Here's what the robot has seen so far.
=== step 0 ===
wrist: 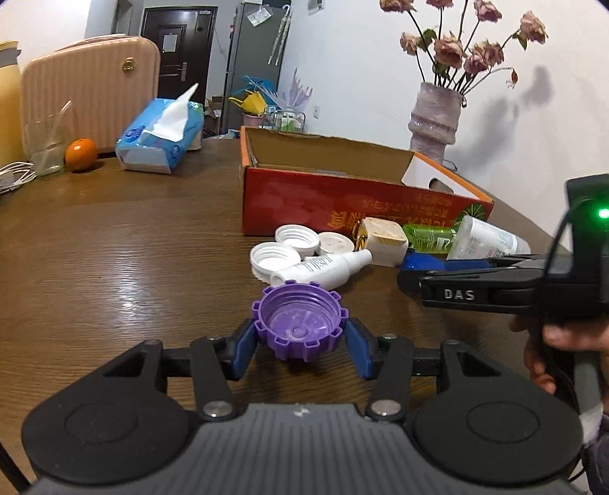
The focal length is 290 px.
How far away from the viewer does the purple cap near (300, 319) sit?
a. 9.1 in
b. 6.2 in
b.
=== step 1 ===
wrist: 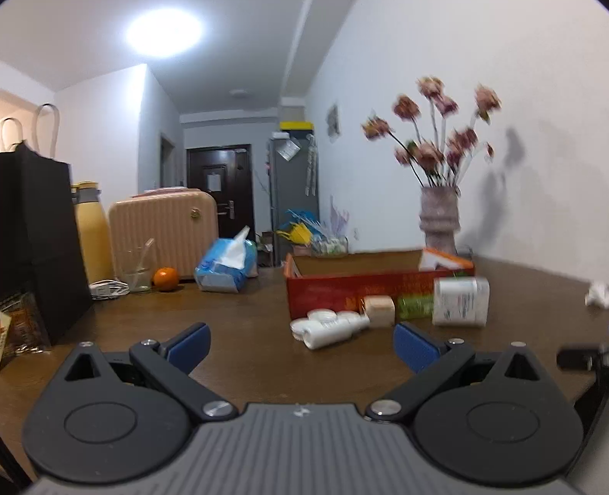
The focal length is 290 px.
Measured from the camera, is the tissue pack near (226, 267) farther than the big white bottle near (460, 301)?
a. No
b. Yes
b.
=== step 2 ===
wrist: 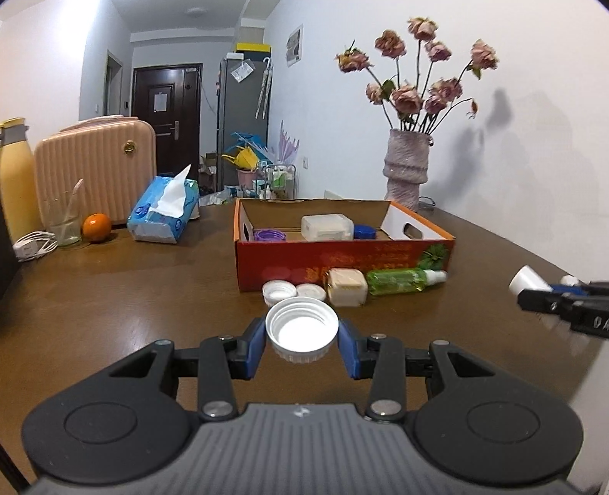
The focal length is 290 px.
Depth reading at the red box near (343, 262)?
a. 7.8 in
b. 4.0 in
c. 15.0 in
c.
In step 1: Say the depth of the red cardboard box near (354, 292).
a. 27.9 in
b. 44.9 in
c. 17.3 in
c.
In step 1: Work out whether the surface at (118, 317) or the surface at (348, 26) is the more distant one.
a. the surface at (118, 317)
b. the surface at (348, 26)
b.
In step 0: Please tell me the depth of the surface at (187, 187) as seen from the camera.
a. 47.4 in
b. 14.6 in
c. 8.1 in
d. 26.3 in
b.
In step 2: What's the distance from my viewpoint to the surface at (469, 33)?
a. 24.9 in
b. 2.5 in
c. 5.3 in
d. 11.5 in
a.
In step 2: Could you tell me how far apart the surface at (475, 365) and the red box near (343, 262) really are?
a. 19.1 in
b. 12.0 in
b.
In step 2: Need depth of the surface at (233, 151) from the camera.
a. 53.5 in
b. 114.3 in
b.
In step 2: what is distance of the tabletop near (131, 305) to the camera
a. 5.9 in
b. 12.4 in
b.
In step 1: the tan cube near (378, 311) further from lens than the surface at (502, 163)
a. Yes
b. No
b.
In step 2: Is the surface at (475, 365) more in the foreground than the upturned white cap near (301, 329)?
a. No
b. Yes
b.
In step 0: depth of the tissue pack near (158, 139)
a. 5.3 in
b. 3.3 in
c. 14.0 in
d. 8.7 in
c.
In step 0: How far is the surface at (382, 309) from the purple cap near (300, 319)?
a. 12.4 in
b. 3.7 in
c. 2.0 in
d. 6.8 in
b.
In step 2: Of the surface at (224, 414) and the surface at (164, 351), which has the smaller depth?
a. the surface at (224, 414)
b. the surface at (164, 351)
a.
